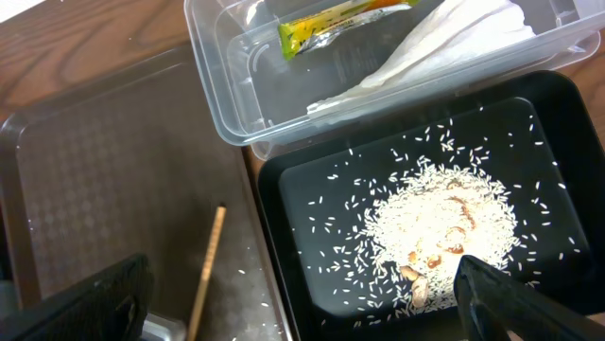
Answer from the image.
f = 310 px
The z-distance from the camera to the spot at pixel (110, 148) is 0.352 m.
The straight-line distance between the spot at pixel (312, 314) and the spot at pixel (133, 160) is 0.255 m.
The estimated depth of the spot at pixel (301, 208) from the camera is 0.308 m.
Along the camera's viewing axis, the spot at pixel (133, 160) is 0.346 m out.
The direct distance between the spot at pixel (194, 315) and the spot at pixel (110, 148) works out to 0.211 m.
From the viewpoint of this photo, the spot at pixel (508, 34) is 0.271 m away.
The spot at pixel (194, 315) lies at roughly 0.321 m from the camera.
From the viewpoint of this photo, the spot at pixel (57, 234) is 0.357 m away.
